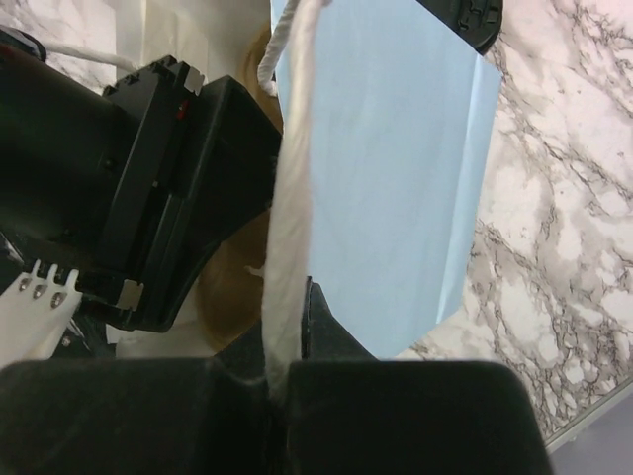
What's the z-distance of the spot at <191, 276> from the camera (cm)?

14.6

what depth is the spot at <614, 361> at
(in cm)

45.9

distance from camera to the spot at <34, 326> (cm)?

12.5

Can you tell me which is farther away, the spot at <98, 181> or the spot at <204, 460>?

spot at <98, 181>

